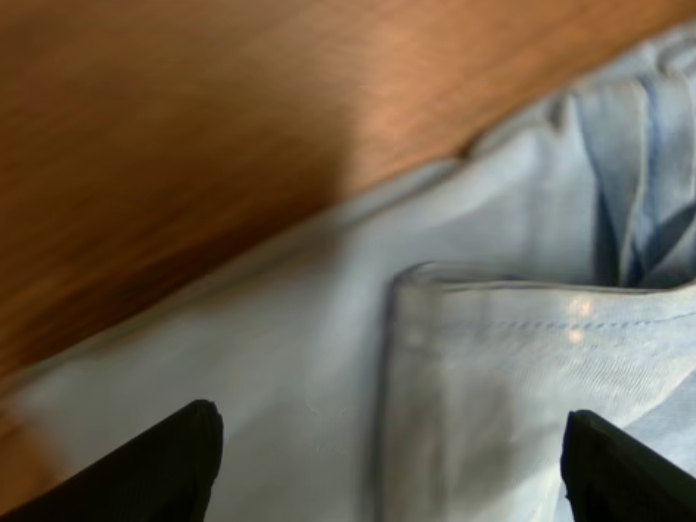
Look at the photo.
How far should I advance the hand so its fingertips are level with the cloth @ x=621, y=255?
Approx. 7.4 centimeters
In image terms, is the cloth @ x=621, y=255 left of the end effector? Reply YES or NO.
NO
